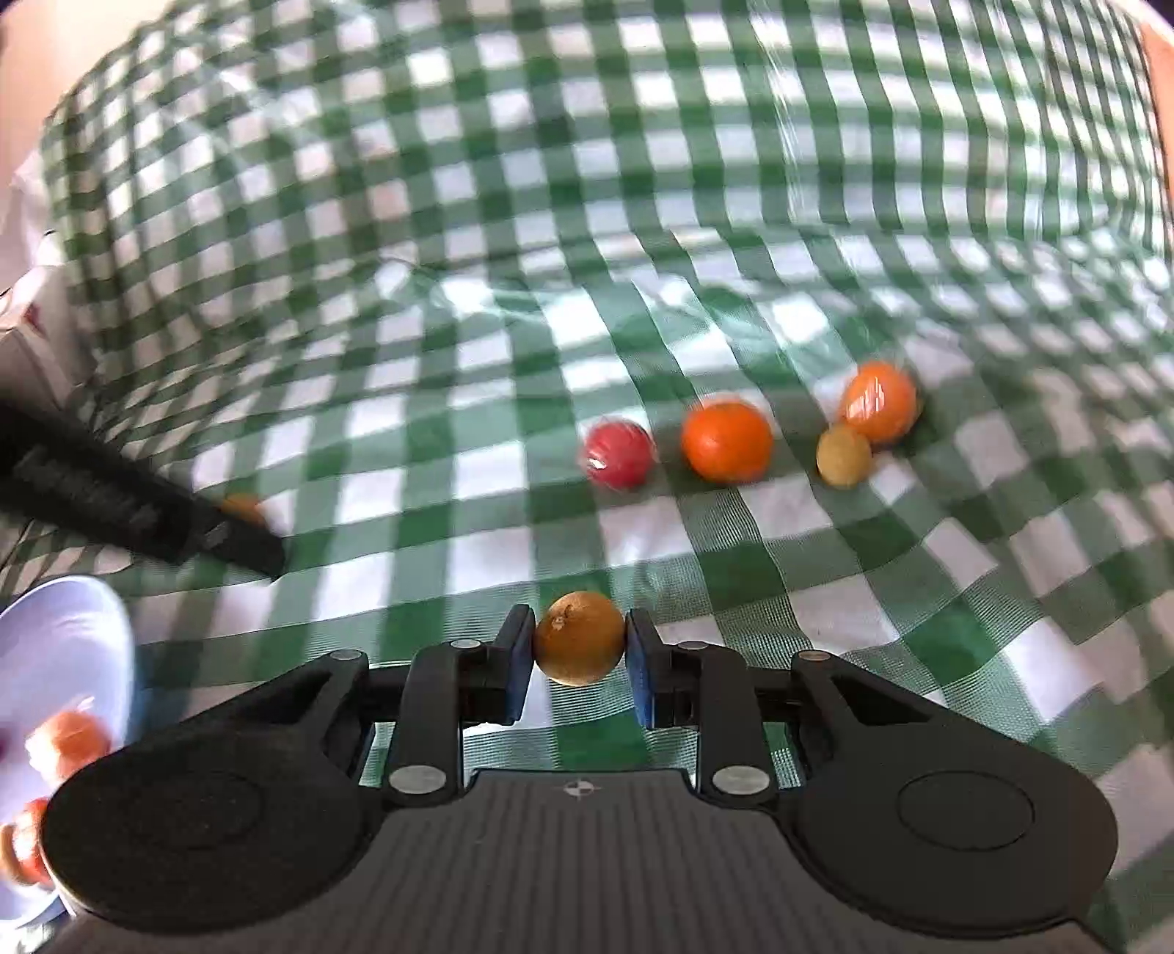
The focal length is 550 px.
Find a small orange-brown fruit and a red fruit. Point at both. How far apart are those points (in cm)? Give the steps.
Small orange-brown fruit: pixel (580, 638), depth: about 12.2 cm
Red fruit: pixel (618, 452), depth: about 22.1 cm
Offset in the image plane: about 5.2 cm
Depth offset = 22.1 - 12.2 = 9.9 cm
Total distance = sqrt(offset in the image plane^2 + depth offset^2) = sqrt(5.2^2 + 9.9^2) = 11.2 cm
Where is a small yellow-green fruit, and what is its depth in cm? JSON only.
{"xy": [844, 454], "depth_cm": 21.0}
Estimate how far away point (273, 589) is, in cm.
21.2
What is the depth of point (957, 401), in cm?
21.3
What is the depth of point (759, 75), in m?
0.357
